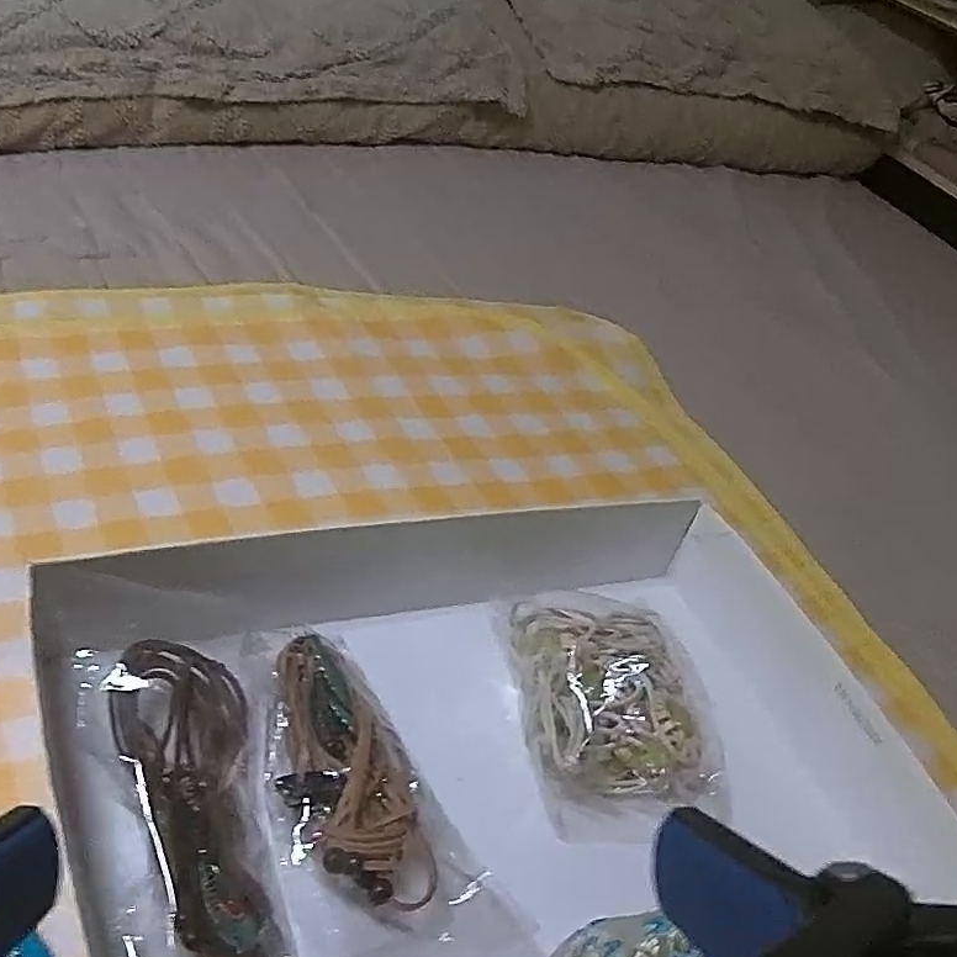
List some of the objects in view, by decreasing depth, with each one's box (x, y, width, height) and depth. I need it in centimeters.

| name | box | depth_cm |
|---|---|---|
| bag of rubber bands | [502, 594, 218, 246] | 33.5 |
| brown cord bundle | [276, 634, 163, 277] | 31.2 |

